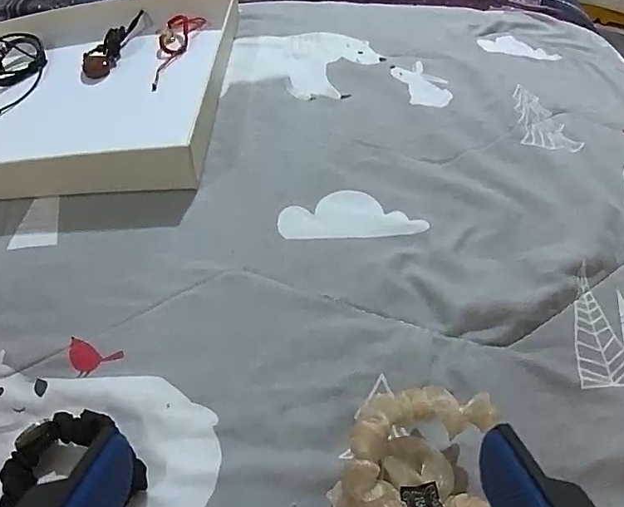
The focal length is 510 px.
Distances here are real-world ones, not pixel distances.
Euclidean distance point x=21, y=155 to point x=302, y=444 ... 0.29 m
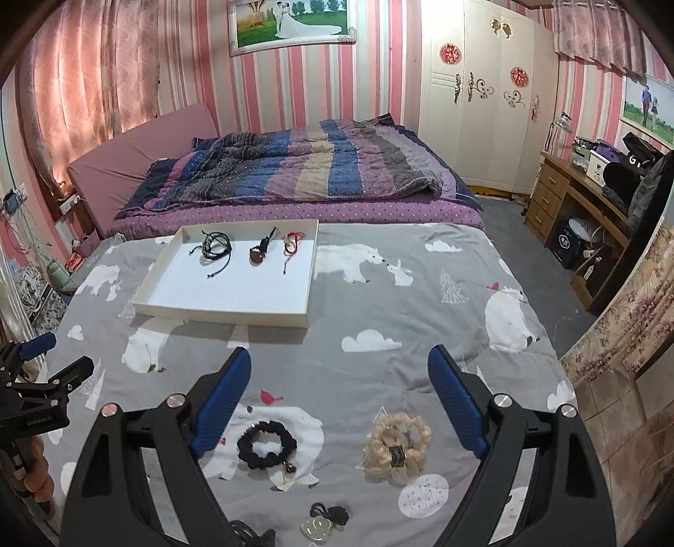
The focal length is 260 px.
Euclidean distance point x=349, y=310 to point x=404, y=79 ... 2.87 m
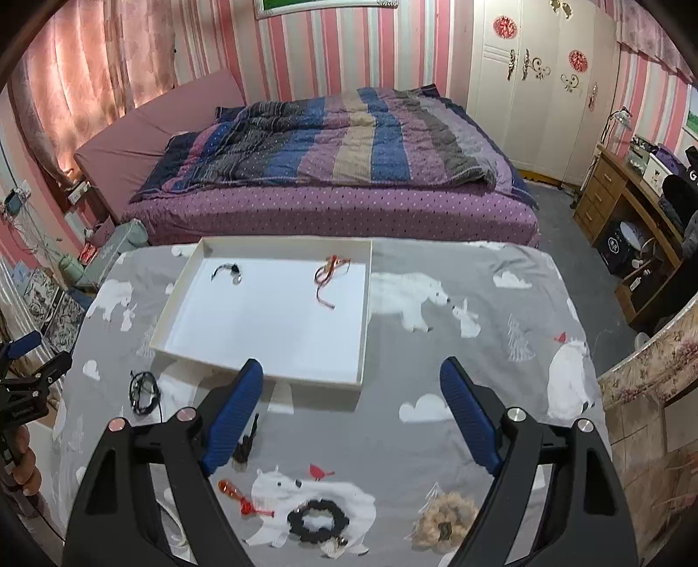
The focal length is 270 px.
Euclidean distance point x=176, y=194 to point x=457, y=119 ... 1.84 m
